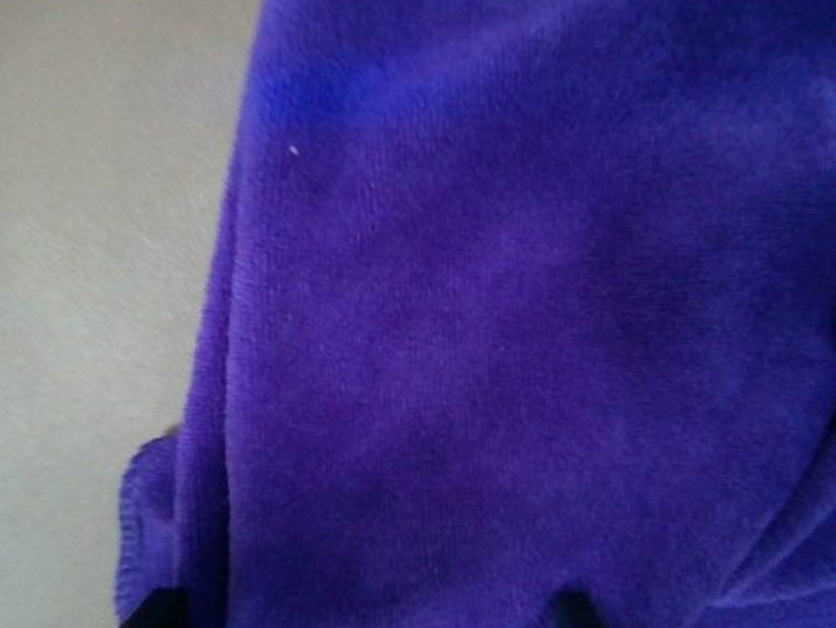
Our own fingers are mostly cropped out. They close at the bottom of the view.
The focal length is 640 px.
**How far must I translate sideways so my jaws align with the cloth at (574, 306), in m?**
0.043 metres to the right

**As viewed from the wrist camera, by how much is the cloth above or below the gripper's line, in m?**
0.077 metres up

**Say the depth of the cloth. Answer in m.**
around 0.135 metres

